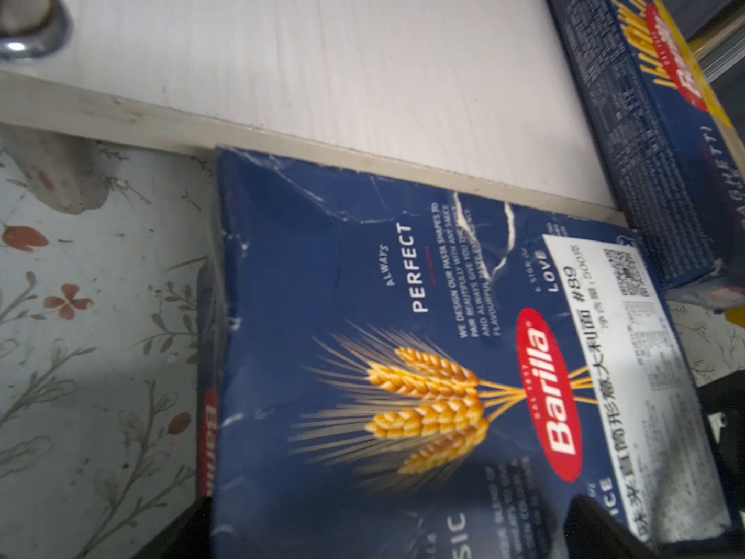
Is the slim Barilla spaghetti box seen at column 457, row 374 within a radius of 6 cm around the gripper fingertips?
Yes
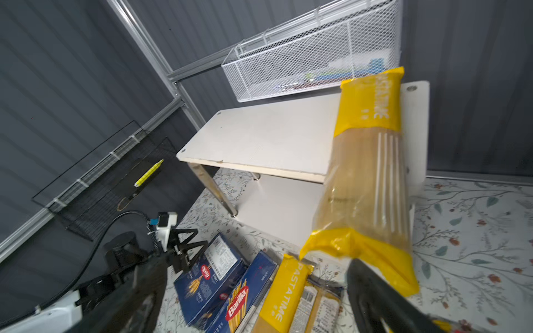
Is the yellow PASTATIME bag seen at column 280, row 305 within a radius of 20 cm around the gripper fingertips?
No
